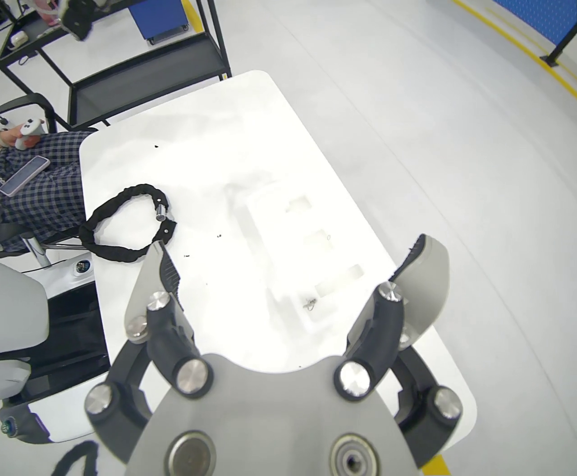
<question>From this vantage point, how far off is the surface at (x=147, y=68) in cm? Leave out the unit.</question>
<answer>101.3</answer>
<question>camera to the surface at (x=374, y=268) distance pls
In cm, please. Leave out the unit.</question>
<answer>40.7</answer>
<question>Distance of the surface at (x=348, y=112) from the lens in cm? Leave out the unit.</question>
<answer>135.4</answer>
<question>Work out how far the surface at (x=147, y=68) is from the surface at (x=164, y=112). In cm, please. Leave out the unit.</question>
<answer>68.8</answer>
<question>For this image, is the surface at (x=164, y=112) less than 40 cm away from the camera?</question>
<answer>no</answer>
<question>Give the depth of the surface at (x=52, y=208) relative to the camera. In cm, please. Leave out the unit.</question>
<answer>58.8</answer>
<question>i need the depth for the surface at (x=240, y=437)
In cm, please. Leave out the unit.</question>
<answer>4.8</answer>
